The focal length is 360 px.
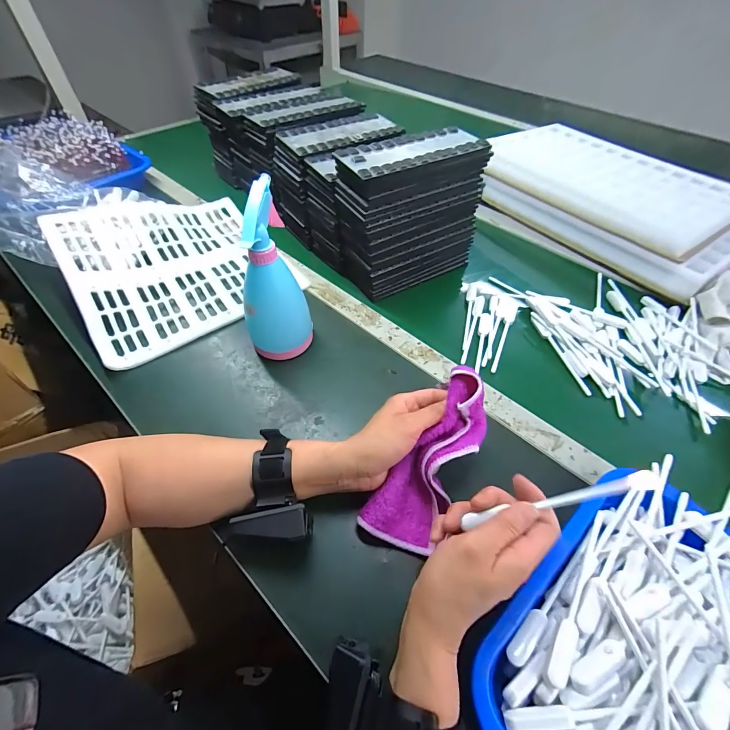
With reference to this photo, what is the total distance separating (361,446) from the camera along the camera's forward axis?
1.093 feet

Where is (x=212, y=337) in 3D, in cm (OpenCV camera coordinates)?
(-21.4, -3.9, 49.9)

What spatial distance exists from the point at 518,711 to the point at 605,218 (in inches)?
26.53

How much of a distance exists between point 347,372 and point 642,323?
0.44 metres

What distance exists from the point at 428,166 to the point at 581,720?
0.54m

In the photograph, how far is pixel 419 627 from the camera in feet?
0.79

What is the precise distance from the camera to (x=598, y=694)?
0.25 metres

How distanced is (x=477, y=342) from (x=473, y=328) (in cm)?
2.8

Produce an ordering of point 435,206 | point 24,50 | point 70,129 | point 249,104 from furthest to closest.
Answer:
point 24,50
point 70,129
point 249,104
point 435,206

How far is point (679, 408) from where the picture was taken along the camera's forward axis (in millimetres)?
449

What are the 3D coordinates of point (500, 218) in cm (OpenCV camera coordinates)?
(26.9, -29.2, 71.0)

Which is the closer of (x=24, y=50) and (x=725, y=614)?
(x=725, y=614)

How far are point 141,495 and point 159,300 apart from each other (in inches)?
12.72

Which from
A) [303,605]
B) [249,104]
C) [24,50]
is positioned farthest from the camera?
[24,50]

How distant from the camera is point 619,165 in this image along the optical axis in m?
0.70

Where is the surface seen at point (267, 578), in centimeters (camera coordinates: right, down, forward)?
(-8.8, 19.4, 32.3)

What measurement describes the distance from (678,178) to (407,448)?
745 millimetres

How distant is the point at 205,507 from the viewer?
0.33m

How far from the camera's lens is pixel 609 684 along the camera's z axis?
0.820ft

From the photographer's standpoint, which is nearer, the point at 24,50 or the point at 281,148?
the point at 281,148

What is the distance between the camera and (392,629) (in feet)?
0.99

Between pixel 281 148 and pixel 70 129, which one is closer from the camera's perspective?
pixel 281 148

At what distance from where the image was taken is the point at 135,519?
327mm
